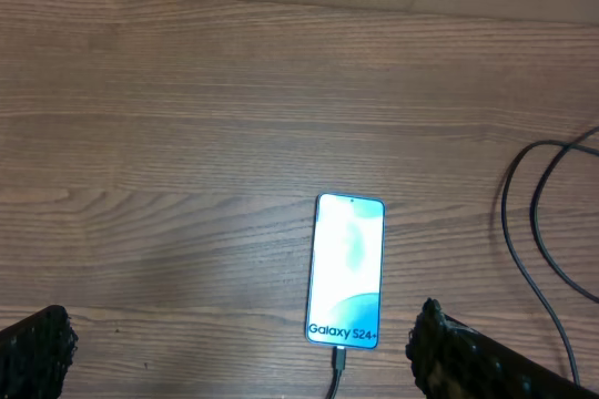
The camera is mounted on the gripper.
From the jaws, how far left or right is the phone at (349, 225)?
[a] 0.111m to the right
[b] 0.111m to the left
a
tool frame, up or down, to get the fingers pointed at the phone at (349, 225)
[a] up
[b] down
b
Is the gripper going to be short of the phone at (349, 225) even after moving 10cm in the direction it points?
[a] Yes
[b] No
a
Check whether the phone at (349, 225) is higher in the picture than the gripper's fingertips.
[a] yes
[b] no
a
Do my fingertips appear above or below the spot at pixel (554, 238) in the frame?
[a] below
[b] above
a
